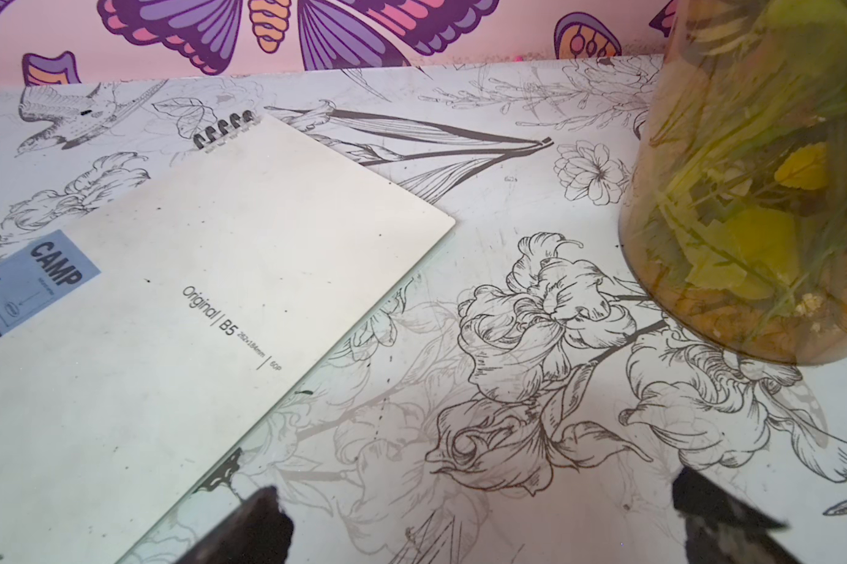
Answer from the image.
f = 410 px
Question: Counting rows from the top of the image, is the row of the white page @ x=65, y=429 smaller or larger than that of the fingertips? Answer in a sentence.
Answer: The row number is smaller for the white page @ x=65, y=429.

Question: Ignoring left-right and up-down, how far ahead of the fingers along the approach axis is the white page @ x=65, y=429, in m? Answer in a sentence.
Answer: In the gripper's forward direction, the gap from the tips to the white page @ x=65, y=429 measures 0.067 meters.

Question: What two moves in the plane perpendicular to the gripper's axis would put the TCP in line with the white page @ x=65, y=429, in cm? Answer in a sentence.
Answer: Aligning the claw with the white page @ x=65, y=429 in the tool frame takes 18.0 centimeters to the left and 4.6 centimeters down.

